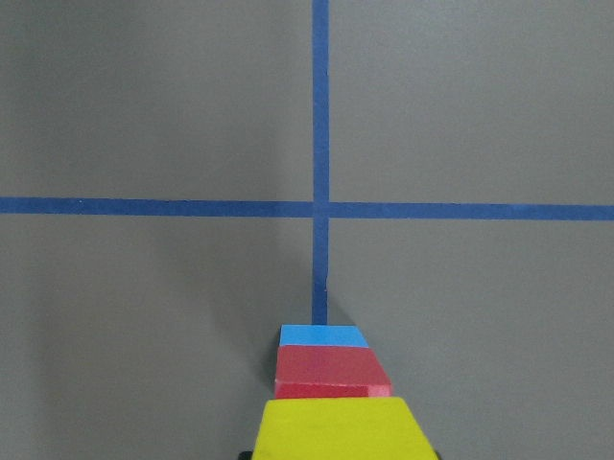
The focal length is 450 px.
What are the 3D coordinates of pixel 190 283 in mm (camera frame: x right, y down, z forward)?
(-73, 32, 279)

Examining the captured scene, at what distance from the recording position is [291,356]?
22.3 cm

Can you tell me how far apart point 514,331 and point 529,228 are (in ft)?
0.220

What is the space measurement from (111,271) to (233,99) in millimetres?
131

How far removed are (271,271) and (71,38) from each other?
0.185 meters

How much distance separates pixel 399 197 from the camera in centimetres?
28.0

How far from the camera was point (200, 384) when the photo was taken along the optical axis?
28.4cm

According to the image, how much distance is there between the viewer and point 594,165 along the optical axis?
0.283 metres

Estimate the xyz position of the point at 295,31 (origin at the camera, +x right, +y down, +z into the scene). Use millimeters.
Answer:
(-7, -122, 270)

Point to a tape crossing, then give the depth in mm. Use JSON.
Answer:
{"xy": [320, 207], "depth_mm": 279}

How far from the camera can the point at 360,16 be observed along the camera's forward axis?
0.271m

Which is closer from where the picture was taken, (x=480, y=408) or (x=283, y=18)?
(x=283, y=18)

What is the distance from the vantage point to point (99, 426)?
0.930 ft

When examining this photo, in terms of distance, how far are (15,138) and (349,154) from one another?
203 mm

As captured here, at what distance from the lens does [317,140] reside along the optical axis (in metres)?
0.276

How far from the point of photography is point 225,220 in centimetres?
27.7
